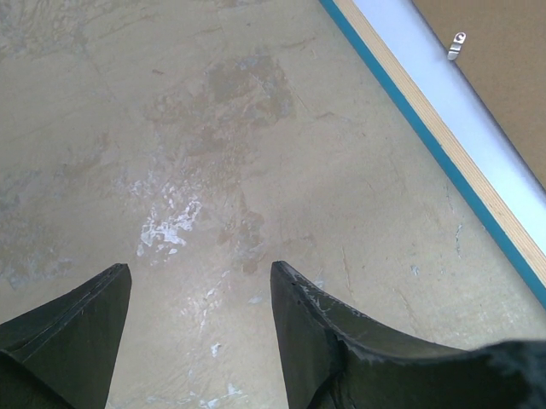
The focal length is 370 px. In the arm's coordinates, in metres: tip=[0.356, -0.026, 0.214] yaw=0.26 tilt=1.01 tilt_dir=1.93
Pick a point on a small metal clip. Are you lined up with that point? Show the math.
Small metal clip: pixel (459, 40)
Where the gripper would land if it went straight down: (242, 271)
Error right in the picture: about 0.205 m
Error up in the picture: about 0.213 m
Picture right, in the arm's axes = (cos(yaw), sin(yaw)) = (cos(0.26), sin(0.26)) = (0.966, 0.257)
Picture up, in the arm's axes = (-sin(yaw), cos(yaw)) = (-0.257, 0.966)
Move = error right * picture right + error up * picture up = 0.205 * (0.966, 0.257) + 0.213 * (-0.257, 0.966) = (0.143, 0.258) m
New position = tip + move = (0.356, -0.026) + (0.143, 0.258) = (0.499, 0.232) m
Distance to move = sqrt(0.143^2 + 0.258^2) = 0.295 m
Lined up (within 0.02 m)? 0.295 >= 0.02, so no
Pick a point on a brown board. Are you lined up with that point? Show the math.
Brown board: pixel (516, 57)
Where the gripper would land if it went straight down: (242, 271)
Error right in the picture: about 0.252 m
Error up in the picture: about 0.194 m
Picture right, in the arm's axes = (cos(yaw), sin(yaw)) = (cos(0.26), sin(0.26)) = (0.966, 0.257)
Picture up, in the arm's axes = (-sin(yaw), cos(yaw)) = (-0.257, 0.966)
Move = error right * picture right + error up * picture up = 0.252 * (0.966, 0.257) + 0.194 * (-0.257, 0.966) = (0.194, 0.252) m
New position = tip + move = (0.356, -0.026) + (0.194, 0.252) = (0.550, 0.226) m
Distance to move = sqrt(0.194^2 + 0.252^2) = 0.318 m
Lined up (within 0.02 m)? 0.318 >= 0.02, so no
